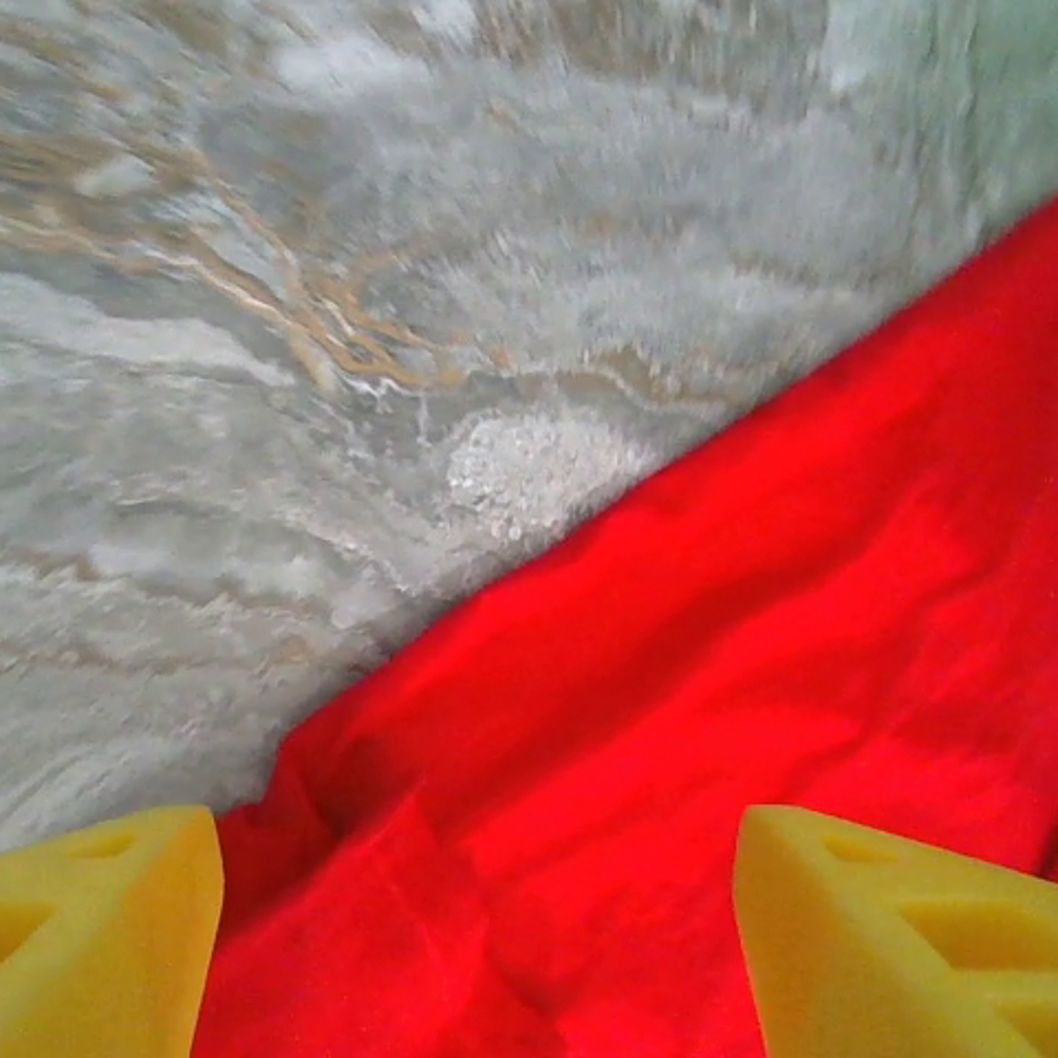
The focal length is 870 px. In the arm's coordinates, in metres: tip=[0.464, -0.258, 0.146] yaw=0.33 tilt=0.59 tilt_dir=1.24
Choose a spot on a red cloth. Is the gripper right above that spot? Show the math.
Red cloth: at (873, 611)
Going straight down, the gripper lands at: (281, 678)
Offset right in the picture ≈ 0.186 m
Offset up in the picture ≈ 0.009 m
Picture right, in the arm's axes = (cos(yaw), sin(yaw)) = (cos(0.33), sin(0.33)) = (0.946, 0.324)
Picture up, in the arm's axes = (-sin(yaw), cos(yaw)) = (-0.324, 0.946)
Move = offset right × picture right + offset up × picture up = 0.186 × (0.946, 0.324) + 0.009 × (-0.324, 0.946) = (0.173, 0.069) m
New position = tip + move = (0.464, -0.258) + (0.173, 0.069) = (0.637, -0.189) m
Distance to move = √(0.173² + 0.069²) = 0.186 m
Lined up (within 0.02 m)? 0.186 ≥ 0.02, so no
